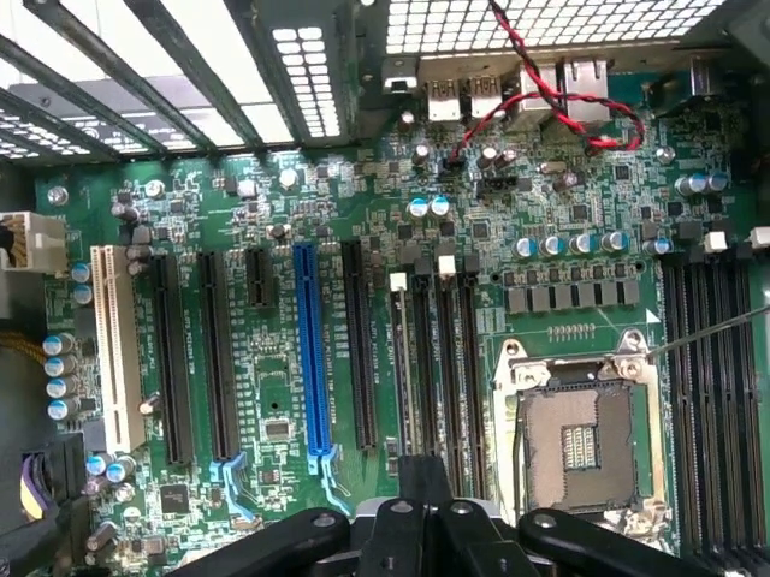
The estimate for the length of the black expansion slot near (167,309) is 8.9 cm.
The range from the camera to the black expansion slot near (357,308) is 20.1 cm.
